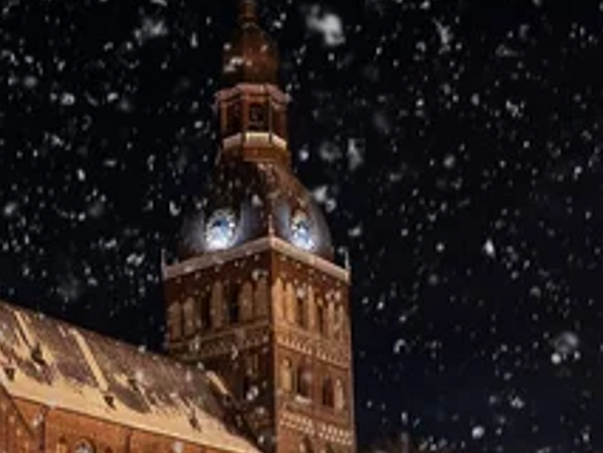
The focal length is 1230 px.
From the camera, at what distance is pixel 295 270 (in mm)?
73928

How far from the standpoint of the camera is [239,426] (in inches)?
2762

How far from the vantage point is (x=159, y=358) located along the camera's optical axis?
6935cm

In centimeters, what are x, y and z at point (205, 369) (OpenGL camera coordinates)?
(-575, -857, -7310)

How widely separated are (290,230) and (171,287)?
8.35 metres

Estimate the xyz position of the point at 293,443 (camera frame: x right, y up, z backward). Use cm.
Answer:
(-49, -1248, -7048)

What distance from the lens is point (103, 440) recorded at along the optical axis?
5757 centimetres

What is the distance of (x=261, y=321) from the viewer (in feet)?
235

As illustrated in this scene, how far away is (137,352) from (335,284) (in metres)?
15.0

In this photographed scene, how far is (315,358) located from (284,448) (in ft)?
21.9

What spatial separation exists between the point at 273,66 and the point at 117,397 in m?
28.2

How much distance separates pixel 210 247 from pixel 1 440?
3384 centimetres

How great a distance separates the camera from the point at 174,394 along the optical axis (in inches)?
2613

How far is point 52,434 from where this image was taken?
54.7 meters

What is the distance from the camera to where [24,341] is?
58826 mm

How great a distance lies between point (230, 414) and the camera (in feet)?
231

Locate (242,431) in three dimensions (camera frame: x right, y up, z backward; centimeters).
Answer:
(-340, -1180, -7009)
